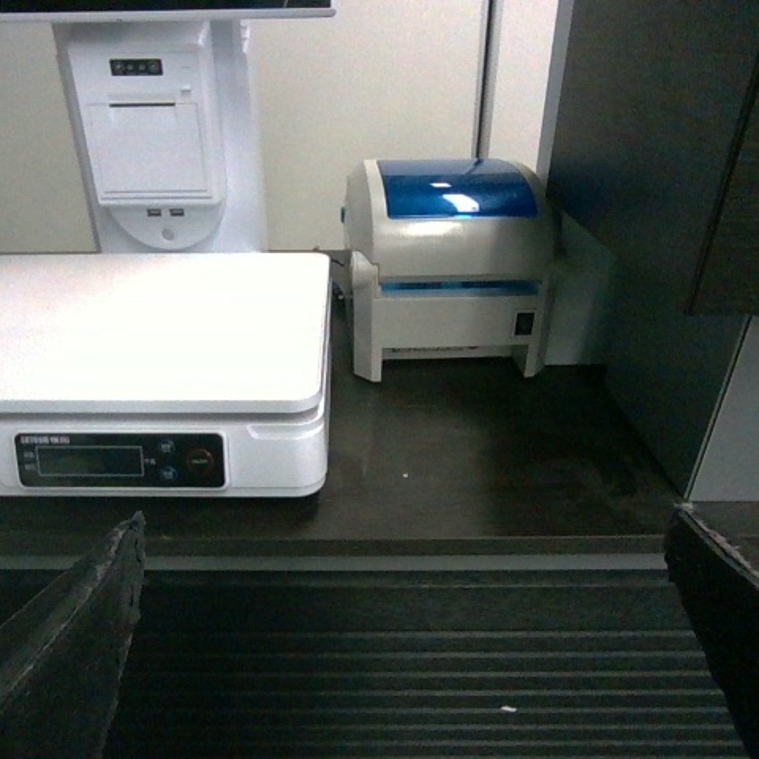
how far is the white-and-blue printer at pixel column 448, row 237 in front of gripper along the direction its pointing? 0.428 m
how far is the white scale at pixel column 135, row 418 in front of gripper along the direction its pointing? 0.246 m
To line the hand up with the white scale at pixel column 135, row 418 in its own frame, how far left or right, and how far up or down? Left 0.135 m, down 0.135 m
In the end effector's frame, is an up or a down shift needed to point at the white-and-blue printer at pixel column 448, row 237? Down
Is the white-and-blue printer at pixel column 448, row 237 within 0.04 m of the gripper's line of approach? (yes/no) No
